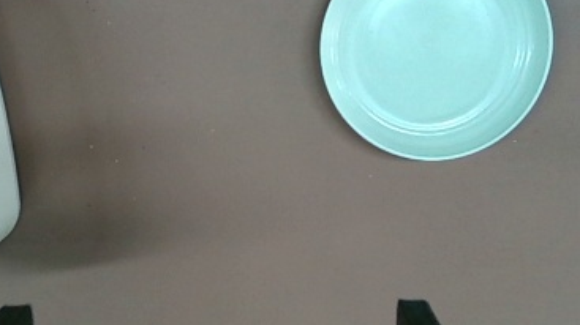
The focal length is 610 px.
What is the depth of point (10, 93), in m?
0.567
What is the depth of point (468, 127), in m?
0.546
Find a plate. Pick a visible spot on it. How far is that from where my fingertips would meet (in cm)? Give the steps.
Where the fingertips would meet: at (219, 316), depth ≈ 16.4 cm
Plate: at (436, 43), depth ≈ 54.2 cm
Ahead = object depth - fingertip depth = 54.2 - 16.4 = 37.8 cm
Right of the fingertips ≈ 16.9 cm
Down from the fingertips ≈ -10.0 cm
Total distance = √(ahead² + right² + down²) = √(37.8² + 16.9² + (-10.0)²) = 42.6 cm
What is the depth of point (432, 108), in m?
0.549
